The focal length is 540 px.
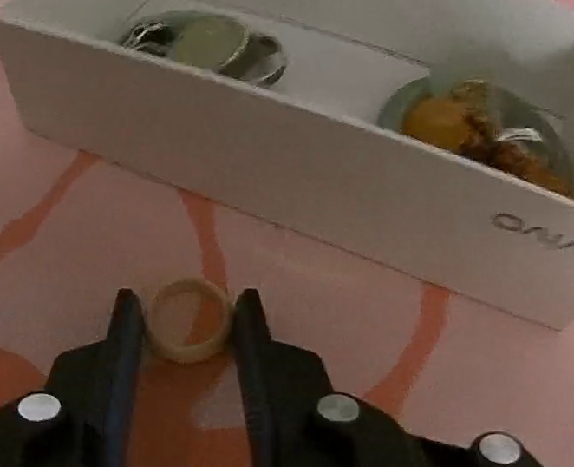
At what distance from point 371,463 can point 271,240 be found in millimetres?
88

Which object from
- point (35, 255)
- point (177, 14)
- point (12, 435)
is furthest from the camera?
point (177, 14)

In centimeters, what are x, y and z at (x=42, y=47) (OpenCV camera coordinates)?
(-6.5, -5.0, 12.6)

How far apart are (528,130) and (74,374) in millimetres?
137

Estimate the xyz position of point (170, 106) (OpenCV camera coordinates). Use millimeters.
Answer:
(-29, -31, 127)

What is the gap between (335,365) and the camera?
5.15 inches

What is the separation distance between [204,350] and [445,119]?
9.1 centimetres

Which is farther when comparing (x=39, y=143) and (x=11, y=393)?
(x=39, y=143)

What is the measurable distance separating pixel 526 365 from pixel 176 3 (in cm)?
18.4

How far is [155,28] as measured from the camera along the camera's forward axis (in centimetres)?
17.3

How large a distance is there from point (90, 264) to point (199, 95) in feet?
0.182

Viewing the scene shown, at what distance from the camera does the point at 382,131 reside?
0.111 m

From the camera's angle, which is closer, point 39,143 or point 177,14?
point 39,143

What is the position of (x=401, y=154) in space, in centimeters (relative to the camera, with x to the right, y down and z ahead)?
(2.5, -1.6, 11.3)

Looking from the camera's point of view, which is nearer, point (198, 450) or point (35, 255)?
point (198, 450)

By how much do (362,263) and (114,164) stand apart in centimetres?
8.0

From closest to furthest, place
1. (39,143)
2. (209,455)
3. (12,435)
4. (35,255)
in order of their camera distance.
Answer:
(12,435)
(209,455)
(35,255)
(39,143)

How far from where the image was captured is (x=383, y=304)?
0.463 feet

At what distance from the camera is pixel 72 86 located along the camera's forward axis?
5.30 inches

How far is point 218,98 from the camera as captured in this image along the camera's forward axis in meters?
0.119

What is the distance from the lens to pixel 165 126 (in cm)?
13.4

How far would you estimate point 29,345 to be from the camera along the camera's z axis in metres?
0.122

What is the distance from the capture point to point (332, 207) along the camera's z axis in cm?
13.5
